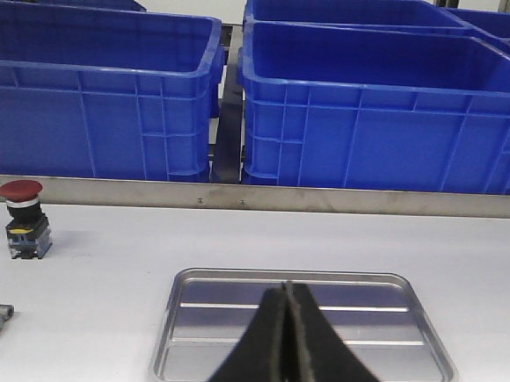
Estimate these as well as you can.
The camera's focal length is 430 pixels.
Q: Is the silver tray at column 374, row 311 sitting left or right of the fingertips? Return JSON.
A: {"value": "right"}
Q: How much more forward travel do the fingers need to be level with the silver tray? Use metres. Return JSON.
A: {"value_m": 0.253}
